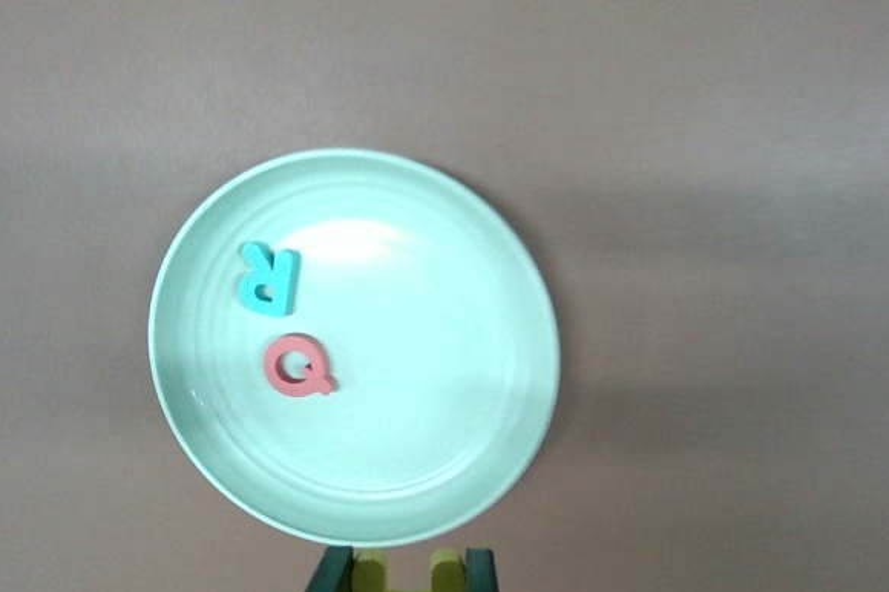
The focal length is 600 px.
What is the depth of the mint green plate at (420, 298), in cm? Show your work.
Physical span ≈ 19.7 cm
Edge pixels: (149, 347), (557, 347)
Apparent span = 557 − 149 = 408 px
Distance = focal length × physical span / apparent span = 600 × 19.7 / 408 = 29.0 cm
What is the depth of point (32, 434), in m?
0.336
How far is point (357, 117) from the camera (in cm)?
27.7
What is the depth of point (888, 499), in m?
0.318
